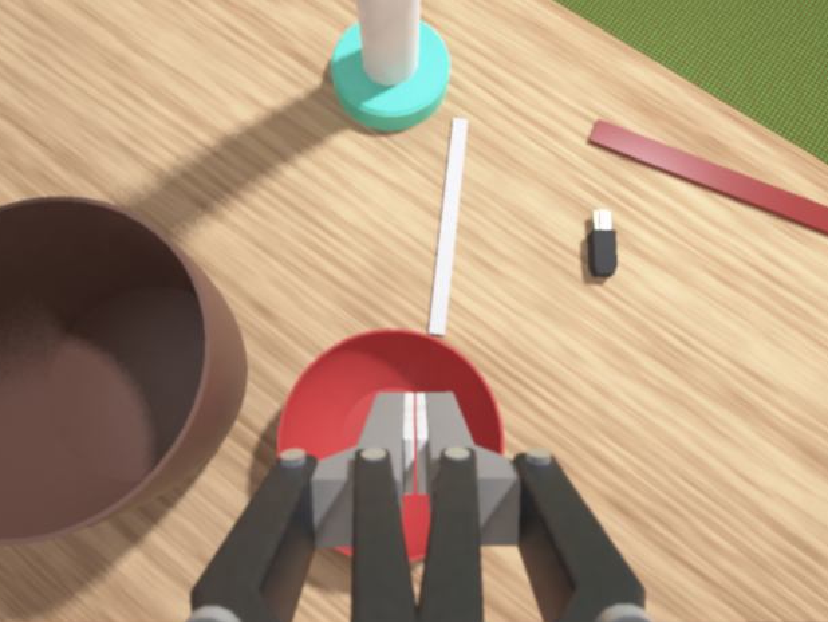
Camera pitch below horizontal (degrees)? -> 76 degrees.
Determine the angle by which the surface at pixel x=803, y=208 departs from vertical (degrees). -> 90 degrees.
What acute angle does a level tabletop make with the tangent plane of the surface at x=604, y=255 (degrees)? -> 0 degrees.
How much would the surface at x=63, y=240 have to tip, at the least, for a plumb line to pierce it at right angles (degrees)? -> 85 degrees.
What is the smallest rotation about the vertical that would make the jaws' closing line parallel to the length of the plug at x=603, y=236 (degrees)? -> 87 degrees.
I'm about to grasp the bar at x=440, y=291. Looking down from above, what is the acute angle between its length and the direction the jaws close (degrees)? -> 83 degrees.
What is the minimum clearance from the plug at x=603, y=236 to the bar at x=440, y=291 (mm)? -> 96 mm.
